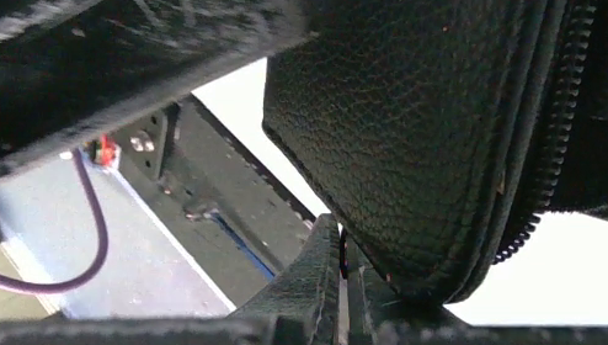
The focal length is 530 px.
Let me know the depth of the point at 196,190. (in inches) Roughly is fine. around 13 inches
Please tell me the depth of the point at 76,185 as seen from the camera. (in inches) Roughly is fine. around 19 inches
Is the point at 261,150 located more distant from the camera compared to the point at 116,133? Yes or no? no
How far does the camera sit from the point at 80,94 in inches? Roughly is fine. around 4 inches
